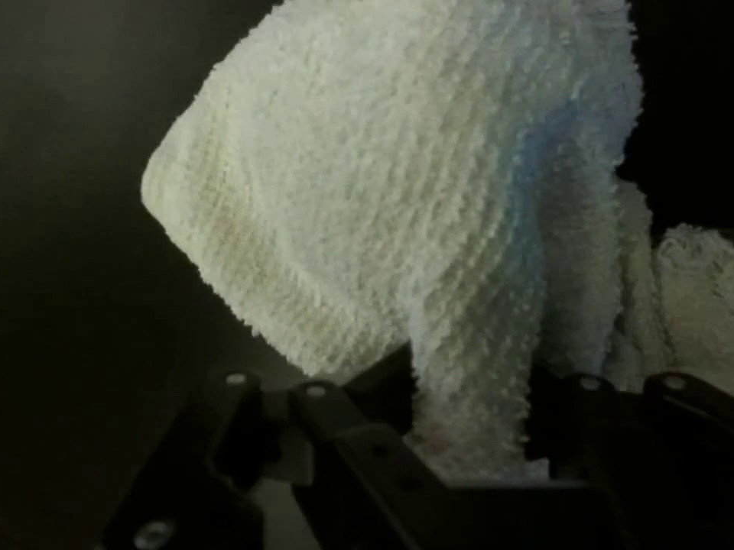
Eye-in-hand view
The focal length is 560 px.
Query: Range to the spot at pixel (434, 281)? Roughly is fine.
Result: 13 cm
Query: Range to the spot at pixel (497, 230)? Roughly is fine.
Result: 12 cm
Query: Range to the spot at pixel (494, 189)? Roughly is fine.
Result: 12 cm
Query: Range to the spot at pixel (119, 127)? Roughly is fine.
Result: 21 cm
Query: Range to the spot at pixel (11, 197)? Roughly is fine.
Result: 23 cm
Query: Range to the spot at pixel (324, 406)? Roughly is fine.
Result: 11 cm
